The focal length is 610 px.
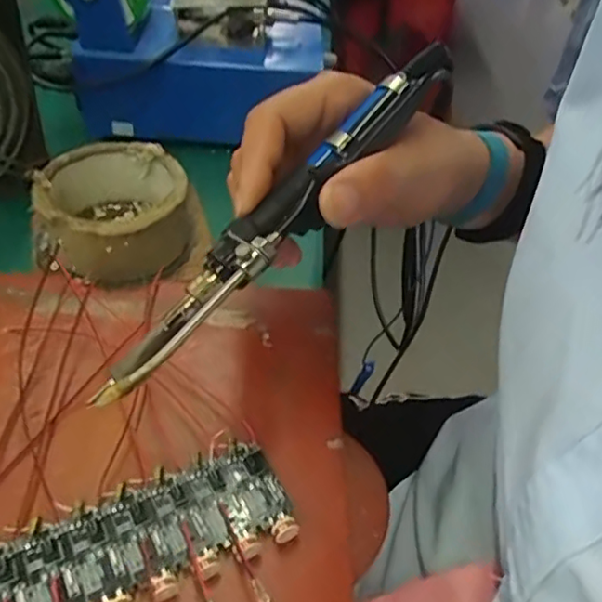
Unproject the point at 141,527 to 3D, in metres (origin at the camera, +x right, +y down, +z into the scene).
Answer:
(-0.060, 0.084, 0.229)

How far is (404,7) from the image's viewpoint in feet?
4.653

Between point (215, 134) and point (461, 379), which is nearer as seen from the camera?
point (215, 134)

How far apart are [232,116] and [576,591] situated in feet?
1.489

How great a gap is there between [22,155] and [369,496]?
0.315 metres

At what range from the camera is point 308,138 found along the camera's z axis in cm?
26.3

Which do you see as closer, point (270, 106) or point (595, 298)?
point (595, 298)

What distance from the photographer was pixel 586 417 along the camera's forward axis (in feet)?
0.706

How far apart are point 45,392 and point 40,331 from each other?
0.034m

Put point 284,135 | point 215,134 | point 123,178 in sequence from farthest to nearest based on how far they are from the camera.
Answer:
1. point 215,134
2. point 123,178
3. point 284,135

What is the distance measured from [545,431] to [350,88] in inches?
6.37

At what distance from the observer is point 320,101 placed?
0.855 ft

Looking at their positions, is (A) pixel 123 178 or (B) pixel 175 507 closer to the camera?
(B) pixel 175 507

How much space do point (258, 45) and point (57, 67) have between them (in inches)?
5.73

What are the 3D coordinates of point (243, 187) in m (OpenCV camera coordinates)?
(-0.023, -0.046, 0.247)

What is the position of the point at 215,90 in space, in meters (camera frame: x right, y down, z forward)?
(-0.070, -0.172, 0.500)

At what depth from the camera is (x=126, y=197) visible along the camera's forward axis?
0.417 meters

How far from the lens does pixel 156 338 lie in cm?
23.0

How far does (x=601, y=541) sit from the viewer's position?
19.4 cm

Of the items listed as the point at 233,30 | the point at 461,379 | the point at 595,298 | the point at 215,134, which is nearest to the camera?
the point at 595,298

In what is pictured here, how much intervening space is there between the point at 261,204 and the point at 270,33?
26.0 centimetres

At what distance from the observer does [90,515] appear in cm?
23.0

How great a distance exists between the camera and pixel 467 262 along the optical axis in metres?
0.620
